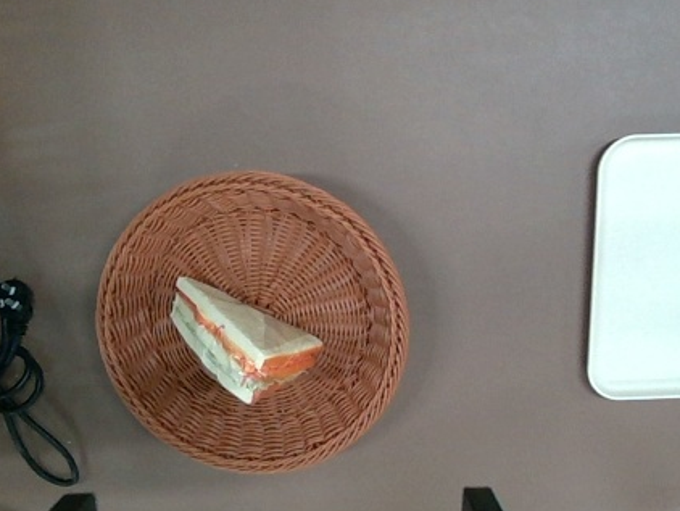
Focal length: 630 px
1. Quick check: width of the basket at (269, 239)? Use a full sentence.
The basket at (269, 239) has a width of 29.1 cm.
